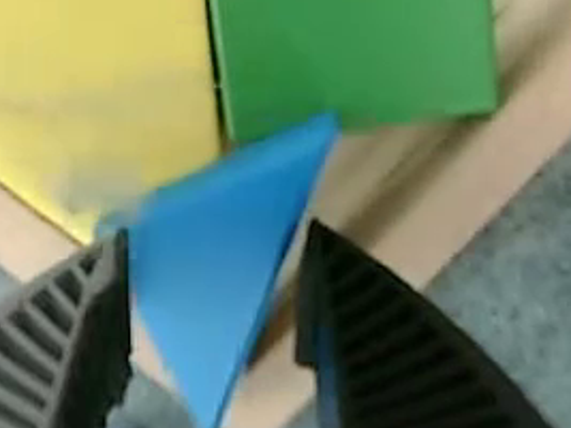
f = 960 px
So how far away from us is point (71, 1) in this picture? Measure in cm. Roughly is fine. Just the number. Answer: 12
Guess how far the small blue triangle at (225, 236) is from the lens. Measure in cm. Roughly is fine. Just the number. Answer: 12
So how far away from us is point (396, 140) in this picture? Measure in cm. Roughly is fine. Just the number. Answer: 14
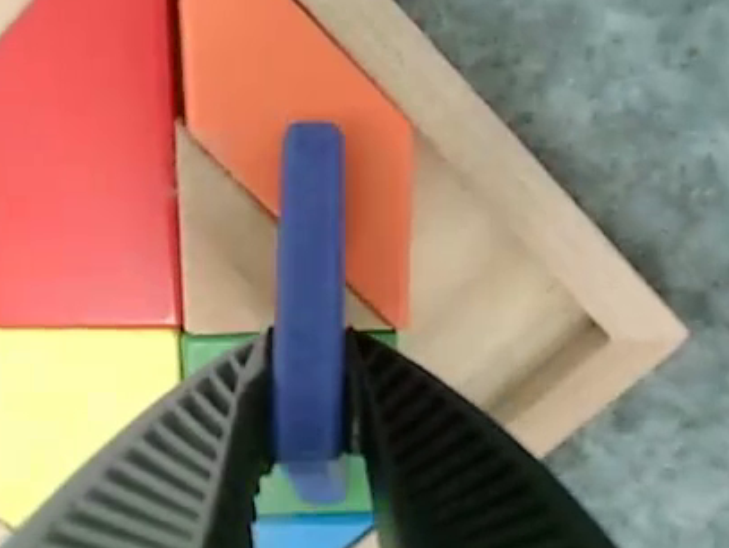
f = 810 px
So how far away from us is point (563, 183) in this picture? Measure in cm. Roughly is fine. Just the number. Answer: 14
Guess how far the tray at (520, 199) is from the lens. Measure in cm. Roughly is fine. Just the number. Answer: 13
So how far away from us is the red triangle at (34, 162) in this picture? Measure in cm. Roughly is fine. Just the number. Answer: 12
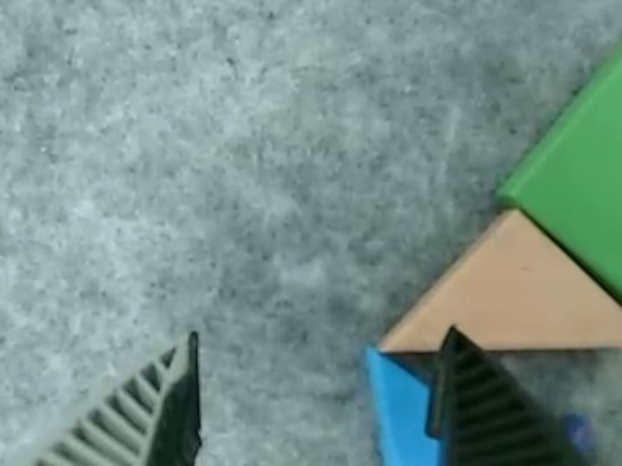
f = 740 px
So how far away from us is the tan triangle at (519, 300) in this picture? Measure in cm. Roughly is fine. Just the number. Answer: 13
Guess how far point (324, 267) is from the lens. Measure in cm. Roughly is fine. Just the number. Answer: 14
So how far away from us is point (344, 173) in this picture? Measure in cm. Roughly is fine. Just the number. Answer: 14
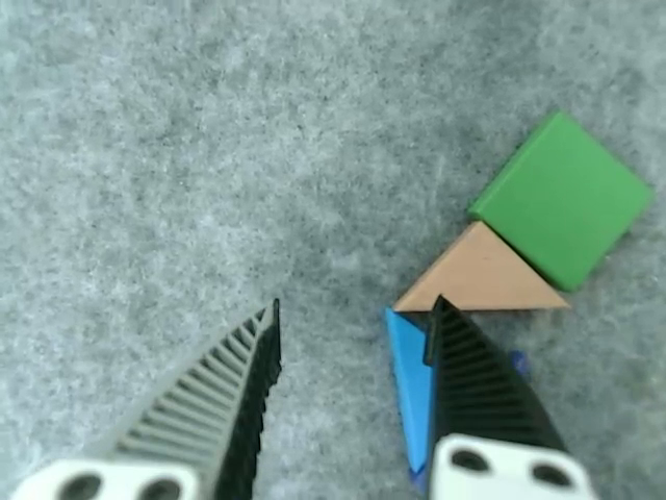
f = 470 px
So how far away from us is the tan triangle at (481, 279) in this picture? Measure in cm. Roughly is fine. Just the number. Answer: 13
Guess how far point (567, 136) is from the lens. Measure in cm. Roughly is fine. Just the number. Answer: 12
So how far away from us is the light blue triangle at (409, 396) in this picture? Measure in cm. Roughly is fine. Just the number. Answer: 13
